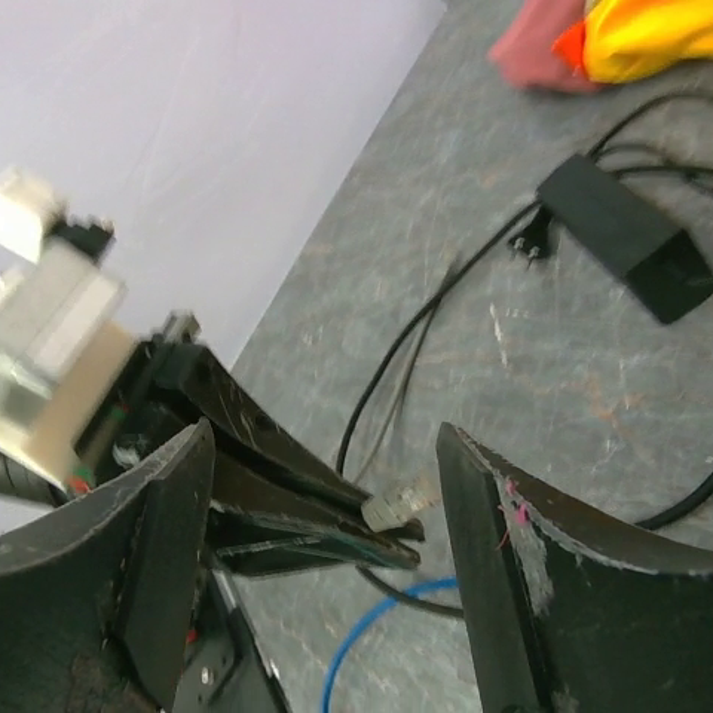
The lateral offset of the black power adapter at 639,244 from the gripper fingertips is 160mm to the right.
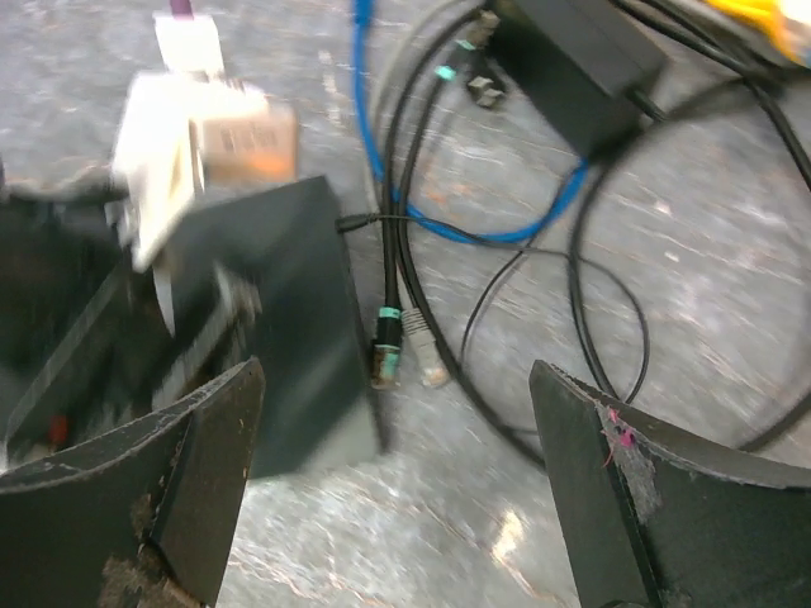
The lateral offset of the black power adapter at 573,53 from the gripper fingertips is 86mm to the right.
